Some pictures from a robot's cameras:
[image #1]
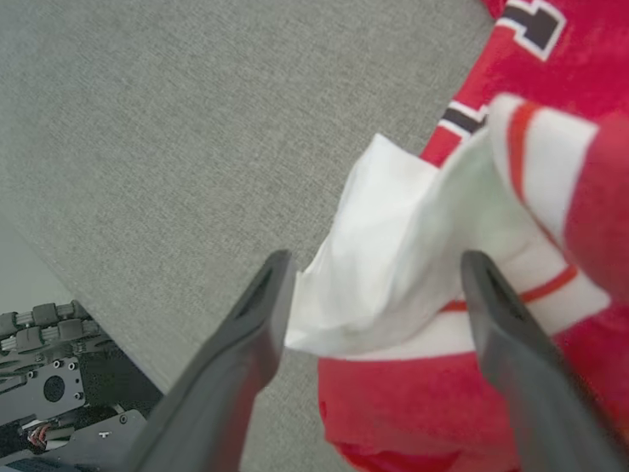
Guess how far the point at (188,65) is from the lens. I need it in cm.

~20.0 cm

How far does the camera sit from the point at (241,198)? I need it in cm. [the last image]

~18.2 cm

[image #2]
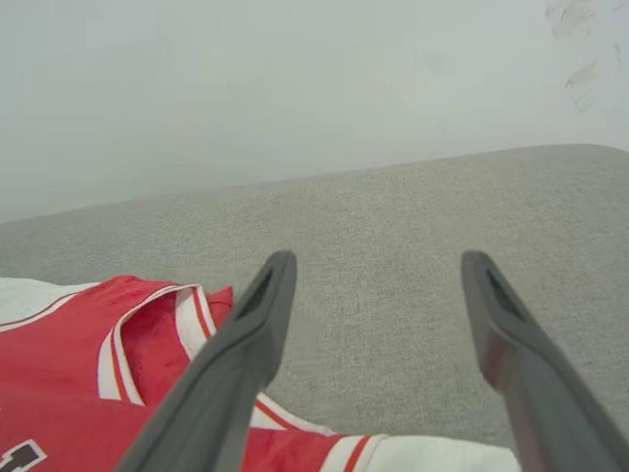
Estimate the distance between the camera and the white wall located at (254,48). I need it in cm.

~57.8 cm

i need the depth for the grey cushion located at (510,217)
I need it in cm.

~34.0 cm

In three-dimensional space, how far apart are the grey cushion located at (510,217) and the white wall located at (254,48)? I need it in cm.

~42.0 cm

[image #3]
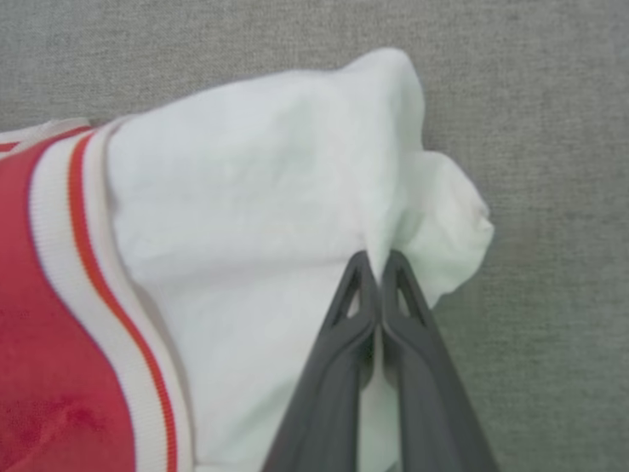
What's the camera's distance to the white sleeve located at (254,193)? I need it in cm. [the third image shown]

~10.9 cm

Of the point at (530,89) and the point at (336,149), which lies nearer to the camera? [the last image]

The point at (336,149)

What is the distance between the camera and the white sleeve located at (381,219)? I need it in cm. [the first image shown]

~11.1 cm

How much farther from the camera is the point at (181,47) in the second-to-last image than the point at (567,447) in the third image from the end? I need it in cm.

52.7 cm

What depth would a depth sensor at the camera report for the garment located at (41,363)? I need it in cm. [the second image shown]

~25.9 cm

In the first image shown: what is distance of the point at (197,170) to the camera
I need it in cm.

~19.2 cm

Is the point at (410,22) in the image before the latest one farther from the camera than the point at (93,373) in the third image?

Yes

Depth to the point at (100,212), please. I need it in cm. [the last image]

~11.3 cm

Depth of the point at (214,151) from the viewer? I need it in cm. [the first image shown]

~19.0 cm

